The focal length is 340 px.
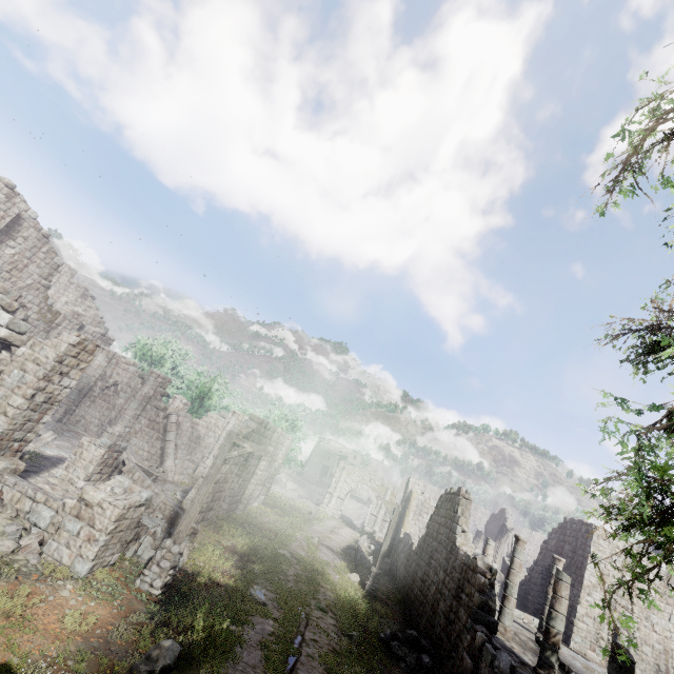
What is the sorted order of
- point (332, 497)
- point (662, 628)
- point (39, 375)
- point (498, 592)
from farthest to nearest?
point (332, 497) → point (498, 592) → point (662, 628) → point (39, 375)

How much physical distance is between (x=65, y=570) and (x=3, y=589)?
1.60 meters

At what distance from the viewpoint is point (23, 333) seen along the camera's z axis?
12492 millimetres

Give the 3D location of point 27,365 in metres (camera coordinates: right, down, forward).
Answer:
(-10.03, 0.94, 10.94)

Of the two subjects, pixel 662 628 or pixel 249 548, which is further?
pixel 662 628

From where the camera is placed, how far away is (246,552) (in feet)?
51.0

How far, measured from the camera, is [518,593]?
26.1 meters

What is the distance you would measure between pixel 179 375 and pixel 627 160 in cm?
4449

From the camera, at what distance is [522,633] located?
1639 centimetres

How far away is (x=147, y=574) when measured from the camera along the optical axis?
9695mm

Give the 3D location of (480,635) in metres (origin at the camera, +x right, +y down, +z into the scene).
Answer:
(4.33, 9.00, 10.16)

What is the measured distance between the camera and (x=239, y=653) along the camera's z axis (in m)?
8.61

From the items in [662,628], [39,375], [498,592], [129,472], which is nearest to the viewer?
[39,375]

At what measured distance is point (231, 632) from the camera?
30.1 feet

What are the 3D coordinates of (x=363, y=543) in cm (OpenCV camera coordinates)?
(240, 1853, 3017)

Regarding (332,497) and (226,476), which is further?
(332,497)

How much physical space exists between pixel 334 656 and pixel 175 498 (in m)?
12.9

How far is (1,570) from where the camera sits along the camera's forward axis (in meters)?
7.52

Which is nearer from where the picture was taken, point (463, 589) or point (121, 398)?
point (463, 589)

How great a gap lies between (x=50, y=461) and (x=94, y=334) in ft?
60.1

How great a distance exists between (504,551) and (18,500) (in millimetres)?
73719

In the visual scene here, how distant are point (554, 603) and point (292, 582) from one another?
1017 centimetres

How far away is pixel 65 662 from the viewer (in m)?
6.33
